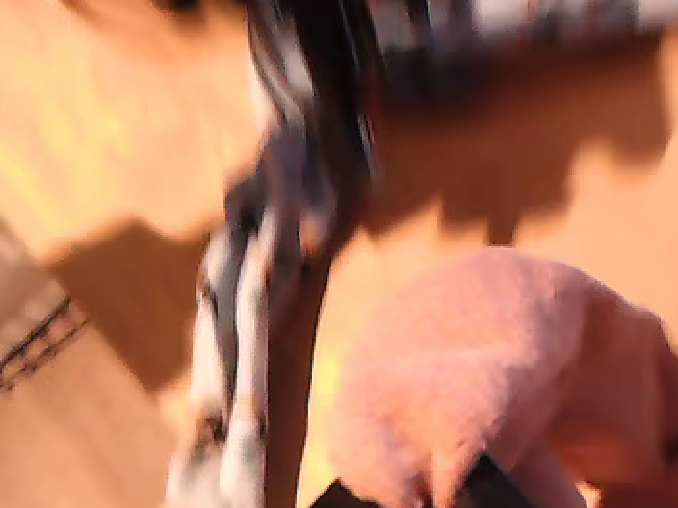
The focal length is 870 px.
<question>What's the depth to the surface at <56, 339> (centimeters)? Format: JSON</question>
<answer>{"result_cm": 143.5}</answer>
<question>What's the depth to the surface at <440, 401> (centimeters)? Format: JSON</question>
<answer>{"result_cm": 11.0}</answer>
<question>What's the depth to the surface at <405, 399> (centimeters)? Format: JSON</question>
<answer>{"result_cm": 11.0}</answer>
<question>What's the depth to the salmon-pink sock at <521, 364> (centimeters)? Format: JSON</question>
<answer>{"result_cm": 12.2}</answer>
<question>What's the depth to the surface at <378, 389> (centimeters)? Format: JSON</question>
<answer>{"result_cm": 11.2}</answer>
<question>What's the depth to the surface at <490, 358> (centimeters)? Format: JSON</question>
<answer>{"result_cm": 12.0}</answer>
